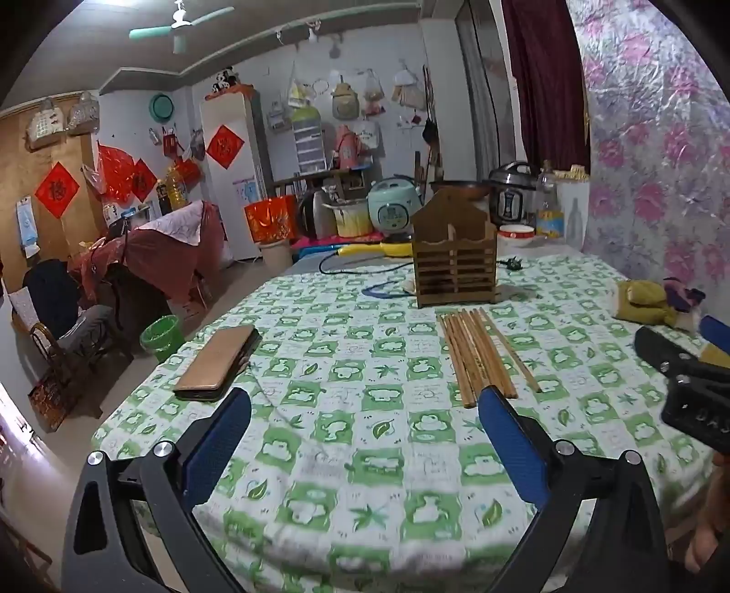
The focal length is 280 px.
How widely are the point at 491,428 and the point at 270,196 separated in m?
2.688

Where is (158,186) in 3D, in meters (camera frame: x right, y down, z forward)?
(-1.376, -0.822, 1.339)

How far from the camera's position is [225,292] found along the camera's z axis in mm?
2091

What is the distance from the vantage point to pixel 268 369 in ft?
1.186

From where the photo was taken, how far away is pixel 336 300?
21.85 inches

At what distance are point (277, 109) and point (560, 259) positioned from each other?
8.817 ft

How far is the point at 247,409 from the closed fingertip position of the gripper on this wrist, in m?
0.056

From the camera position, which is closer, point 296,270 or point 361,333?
point 361,333

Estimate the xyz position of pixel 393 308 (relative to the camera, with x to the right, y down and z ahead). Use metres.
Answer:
(0.048, -0.004, 0.491)

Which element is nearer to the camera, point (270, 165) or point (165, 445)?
point (165, 445)

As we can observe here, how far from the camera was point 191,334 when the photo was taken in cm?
157.0

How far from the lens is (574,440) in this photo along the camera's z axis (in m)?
0.184

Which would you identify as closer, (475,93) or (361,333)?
(361,333)

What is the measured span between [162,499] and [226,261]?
9.832ft

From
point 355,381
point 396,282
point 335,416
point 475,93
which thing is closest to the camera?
point 335,416

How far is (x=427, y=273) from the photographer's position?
1.519 ft

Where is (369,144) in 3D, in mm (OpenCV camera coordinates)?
(30, -1469, 2172)

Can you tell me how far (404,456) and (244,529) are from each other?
149 mm

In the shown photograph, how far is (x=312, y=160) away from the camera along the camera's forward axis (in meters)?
2.069

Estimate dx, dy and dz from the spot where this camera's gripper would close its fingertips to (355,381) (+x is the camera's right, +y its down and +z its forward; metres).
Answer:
(-0.013, 0.049, 0.194)

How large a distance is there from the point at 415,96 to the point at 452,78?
0.391 m

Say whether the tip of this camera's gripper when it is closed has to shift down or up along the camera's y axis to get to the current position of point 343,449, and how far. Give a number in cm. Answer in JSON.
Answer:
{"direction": "down", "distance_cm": 9.0}

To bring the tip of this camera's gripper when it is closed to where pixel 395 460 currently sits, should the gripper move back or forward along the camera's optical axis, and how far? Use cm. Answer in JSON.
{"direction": "forward", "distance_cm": 8.4}

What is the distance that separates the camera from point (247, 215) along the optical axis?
2.053 metres

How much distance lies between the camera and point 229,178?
2.207m

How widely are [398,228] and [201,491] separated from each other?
1.059 metres

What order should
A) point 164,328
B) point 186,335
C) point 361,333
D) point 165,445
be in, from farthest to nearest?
1. point 186,335
2. point 164,328
3. point 361,333
4. point 165,445
